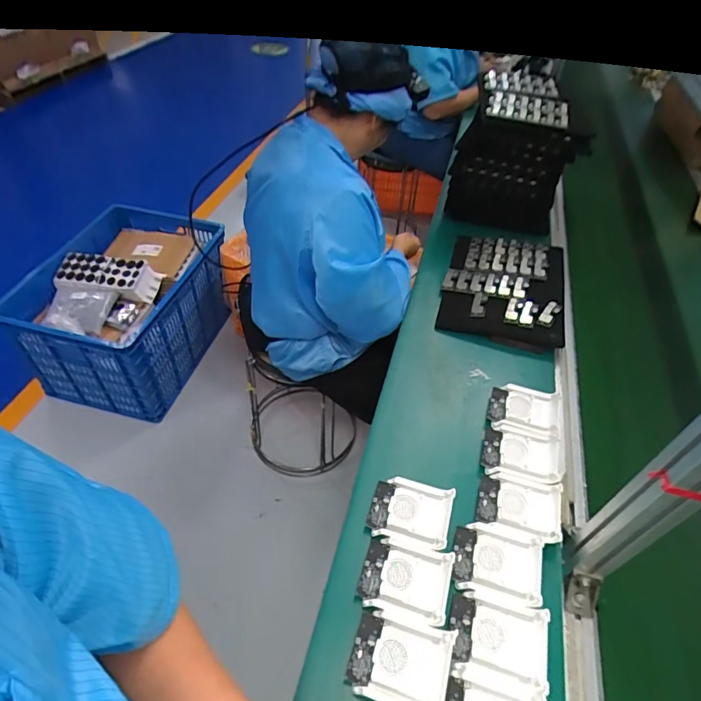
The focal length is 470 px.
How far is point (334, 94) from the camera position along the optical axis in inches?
35.76

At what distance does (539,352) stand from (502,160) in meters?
0.523

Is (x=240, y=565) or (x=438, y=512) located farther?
(x=240, y=565)

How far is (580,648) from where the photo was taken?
0.589 m

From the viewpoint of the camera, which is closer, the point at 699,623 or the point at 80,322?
the point at 699,623

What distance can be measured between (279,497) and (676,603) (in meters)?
1.142

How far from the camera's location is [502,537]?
0.650 meters

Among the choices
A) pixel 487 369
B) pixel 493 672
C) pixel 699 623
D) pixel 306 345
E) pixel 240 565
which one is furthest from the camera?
pixel 240 565

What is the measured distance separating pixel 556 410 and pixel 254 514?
1066 mm

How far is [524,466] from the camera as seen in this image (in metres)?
0.733

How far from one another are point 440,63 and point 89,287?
1554 millimetres

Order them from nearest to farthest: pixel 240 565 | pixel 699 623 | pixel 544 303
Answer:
pixel 699 623 → pixel 544 303 → pixel 240 565

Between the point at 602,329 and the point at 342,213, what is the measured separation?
616 millimetres

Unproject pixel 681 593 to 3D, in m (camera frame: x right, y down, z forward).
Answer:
(0.449, 0.329, 0.636)

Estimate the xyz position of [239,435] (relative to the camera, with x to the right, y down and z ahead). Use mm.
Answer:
(-401, 305, 1688)

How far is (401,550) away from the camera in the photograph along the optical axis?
2.073ft

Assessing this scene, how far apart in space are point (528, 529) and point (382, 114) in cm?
77.6

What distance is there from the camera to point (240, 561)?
4.884ft

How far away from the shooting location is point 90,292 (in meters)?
1.627

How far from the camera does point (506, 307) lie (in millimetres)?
1005

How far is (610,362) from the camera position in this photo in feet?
3.242

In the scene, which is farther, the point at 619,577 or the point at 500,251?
the point at 500,251

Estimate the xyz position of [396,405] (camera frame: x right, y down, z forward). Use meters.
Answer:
(0.082, 0.097, 0.829)
